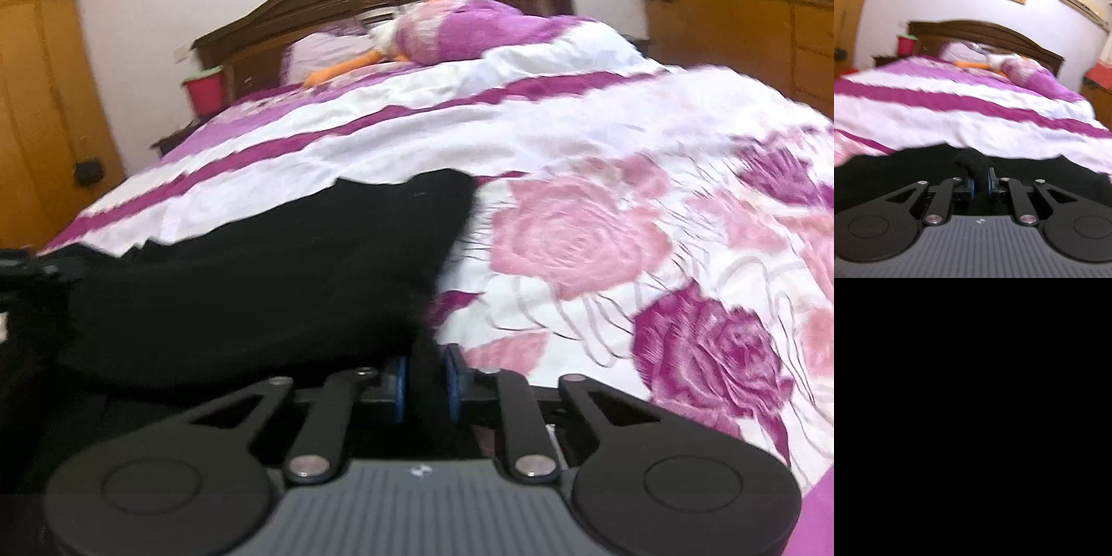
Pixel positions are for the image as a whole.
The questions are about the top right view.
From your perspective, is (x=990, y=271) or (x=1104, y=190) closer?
(x=990, y=271)

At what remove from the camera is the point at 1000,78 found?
1.116 m

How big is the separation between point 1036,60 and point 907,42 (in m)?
1.660

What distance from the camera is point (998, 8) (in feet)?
4.980

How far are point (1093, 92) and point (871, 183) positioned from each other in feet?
8.088

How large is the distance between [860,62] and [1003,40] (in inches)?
83.21

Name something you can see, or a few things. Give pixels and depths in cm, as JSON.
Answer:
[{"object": "pale lilac pillow", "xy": [960, 51], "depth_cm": 162.2}, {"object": "coral-red cloth", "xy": [1108, 77], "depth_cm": 148.0}, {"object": "black knit garment", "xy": [875, 177], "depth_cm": 18.3}]

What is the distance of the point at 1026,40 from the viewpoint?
1698 millimetres

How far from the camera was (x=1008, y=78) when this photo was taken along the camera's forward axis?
113.8cm

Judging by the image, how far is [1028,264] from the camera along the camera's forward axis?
3.6 centimetres

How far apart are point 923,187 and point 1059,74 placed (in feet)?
7.994

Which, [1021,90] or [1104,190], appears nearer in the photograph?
[1104,190]

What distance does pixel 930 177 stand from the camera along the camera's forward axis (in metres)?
0.217

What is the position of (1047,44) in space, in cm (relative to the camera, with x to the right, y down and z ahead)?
(101.0, -129.7, 173.1)

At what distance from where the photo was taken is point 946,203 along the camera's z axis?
0.245 ft

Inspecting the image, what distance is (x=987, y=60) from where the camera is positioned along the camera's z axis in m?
1.521

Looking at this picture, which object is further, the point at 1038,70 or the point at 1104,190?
the point at 1038,70

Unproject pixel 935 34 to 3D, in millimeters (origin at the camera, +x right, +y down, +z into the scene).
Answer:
(-482, -1300, 1650)
